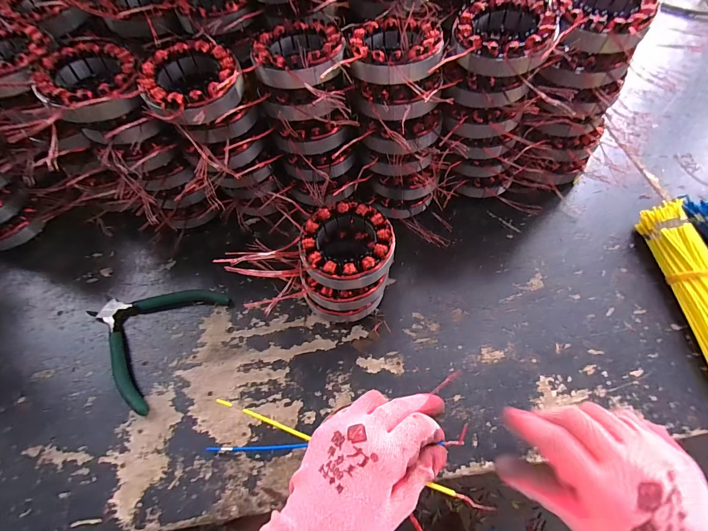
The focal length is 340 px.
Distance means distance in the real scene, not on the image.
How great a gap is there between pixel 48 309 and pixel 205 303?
0.581ft

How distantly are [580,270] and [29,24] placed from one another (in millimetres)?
624

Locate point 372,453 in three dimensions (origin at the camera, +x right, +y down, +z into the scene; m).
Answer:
(0.012, 0.121, 0.218)

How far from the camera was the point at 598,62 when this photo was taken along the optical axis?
315mm

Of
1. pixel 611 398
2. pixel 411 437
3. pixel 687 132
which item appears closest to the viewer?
pixel 411 437

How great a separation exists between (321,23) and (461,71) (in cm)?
14.3

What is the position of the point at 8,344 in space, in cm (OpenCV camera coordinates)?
(-37.4, 8.6, 36.9)

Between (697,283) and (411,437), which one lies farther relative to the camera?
(697,283)

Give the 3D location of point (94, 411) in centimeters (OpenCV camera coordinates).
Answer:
(-24.9, 14.0, 32.6)

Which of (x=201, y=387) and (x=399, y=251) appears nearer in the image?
(x=201, y=387)

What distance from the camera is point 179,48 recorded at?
1.022 ft

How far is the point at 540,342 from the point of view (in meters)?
0.34

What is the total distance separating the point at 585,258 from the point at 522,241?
6.9 centimetres

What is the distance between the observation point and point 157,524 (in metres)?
0.28

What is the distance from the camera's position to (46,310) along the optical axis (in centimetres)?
38.4

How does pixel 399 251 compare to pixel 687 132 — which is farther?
pixel 687 132

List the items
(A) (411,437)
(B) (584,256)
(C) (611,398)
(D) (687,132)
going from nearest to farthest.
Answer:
1. (A) (411,437)
2. (C) (611,398)
3. (B) (584,256)
4. (D) (687,132)

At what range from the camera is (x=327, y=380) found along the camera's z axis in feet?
1.09

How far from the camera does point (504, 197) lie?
0.42 m

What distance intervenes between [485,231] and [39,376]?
51.1cm

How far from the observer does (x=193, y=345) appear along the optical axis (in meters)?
0.36

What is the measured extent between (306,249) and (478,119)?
215mm

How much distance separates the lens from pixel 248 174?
37.0cm
